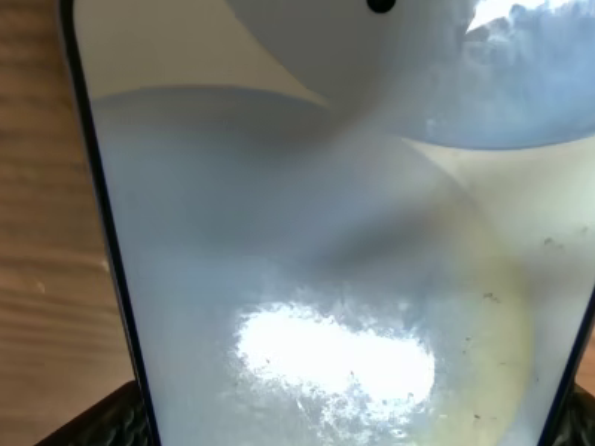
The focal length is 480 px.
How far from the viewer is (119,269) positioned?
0.073m

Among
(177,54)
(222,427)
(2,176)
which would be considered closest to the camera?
(177,54)

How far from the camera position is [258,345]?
76 mm

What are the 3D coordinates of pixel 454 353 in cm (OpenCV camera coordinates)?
(2.5, 2.0, 7.4)

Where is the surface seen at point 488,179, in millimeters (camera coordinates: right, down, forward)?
(25, -6, 62)

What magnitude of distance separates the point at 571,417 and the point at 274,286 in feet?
0.172

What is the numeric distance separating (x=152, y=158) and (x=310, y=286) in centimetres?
2.8

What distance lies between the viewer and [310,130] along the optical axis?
0.063m

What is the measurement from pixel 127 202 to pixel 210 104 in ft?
0.060

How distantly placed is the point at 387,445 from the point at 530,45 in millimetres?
67

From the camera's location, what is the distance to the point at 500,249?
66 millimetres

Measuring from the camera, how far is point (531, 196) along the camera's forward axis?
0.062m

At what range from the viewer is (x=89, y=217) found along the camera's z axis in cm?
12.2

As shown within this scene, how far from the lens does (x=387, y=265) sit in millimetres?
69

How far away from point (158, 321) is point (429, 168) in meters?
0.047

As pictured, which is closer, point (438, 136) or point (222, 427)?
point (438, 136)

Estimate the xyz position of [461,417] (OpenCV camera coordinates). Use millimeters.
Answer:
(28, 33, 79)

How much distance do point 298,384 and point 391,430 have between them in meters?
0.019

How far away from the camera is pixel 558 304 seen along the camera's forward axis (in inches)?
2.70

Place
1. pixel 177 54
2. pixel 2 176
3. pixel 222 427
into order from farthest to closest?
pixel 2 176 → pixel 222 427 → pixel 177 54

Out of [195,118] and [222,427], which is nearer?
[195,118]

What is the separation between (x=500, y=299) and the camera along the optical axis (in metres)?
0.069

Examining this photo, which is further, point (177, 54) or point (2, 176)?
point (2, 176)
